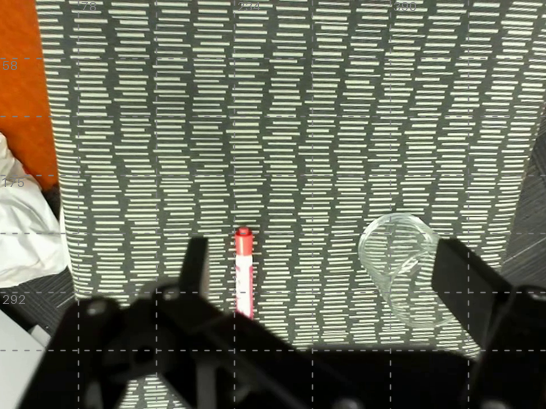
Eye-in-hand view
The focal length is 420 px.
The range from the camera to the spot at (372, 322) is 50 cm.
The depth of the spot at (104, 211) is 40 cm.
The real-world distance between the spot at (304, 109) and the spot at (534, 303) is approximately 30 cm.
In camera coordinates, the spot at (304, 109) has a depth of 40 cm.
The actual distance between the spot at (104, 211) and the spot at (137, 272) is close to 8 cm.
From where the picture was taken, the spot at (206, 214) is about 42 cm away.
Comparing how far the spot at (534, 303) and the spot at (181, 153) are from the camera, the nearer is the spot at (534, 303).
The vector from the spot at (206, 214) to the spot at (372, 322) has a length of 24 cm.
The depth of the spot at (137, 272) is 43 cm.
